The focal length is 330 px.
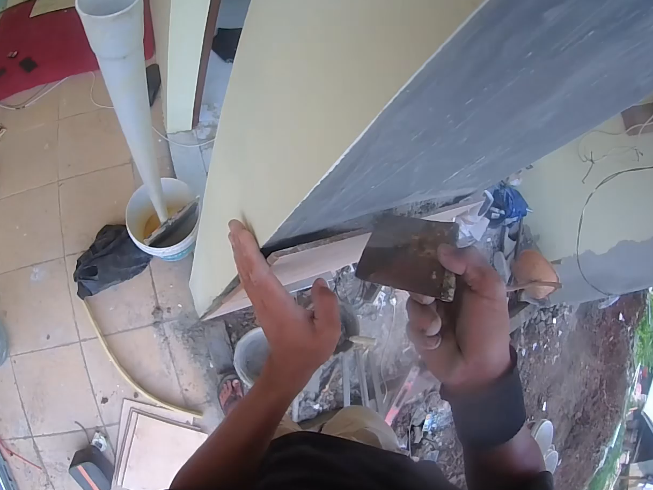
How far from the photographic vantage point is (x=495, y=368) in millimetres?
225

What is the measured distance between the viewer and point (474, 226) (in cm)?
203.5

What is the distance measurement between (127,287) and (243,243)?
122.2 cm

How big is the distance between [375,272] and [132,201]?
3.565 ft

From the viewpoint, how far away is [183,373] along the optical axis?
1.255m

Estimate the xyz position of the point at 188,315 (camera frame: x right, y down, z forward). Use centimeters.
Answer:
(-59.4, 30.4, 131.8)

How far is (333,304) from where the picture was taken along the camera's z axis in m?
0.318

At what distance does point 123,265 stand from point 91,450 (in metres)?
0.811

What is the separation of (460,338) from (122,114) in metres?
0.335

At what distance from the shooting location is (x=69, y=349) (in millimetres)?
1030

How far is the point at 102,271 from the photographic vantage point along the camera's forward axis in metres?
1.031

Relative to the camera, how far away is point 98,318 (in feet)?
3.745

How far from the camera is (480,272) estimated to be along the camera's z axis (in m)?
0.231

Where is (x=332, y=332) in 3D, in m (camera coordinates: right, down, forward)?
(0.007, 0.083, 0.311)

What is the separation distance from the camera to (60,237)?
1.130 metres

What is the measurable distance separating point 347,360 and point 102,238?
1.265 m

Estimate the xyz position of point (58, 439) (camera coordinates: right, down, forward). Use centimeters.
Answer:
(-113.7, 86.2, 89.6)
